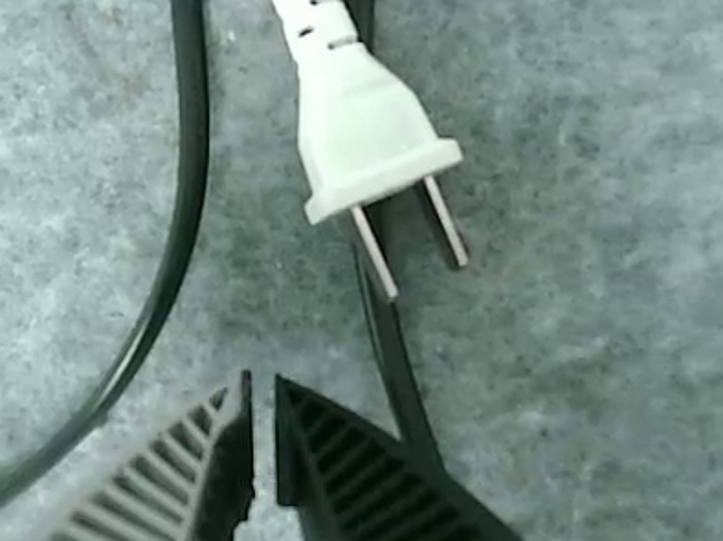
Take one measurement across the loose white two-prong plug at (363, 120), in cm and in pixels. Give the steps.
Actual size: about 1.7 cm
Endpoints: (303, 165), (408, 88)
Size in pixels = sqrt((408 - 303)^2 + (165 - 88)^2) = 130 px
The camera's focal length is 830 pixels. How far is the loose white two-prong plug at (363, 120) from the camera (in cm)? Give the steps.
Distance from the camera = focal length * actual size / size in pixels = 830 * 1.7 / 130 = 10.9 cm
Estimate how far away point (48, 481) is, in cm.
12.6
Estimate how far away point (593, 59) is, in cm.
11.5
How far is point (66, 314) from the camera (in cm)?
12.5
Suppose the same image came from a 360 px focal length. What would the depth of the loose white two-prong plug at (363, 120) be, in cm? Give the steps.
Distance from the camera = focal length * actual size / size in pixels = 360 * 1.7 / 130 = 4.7 cm
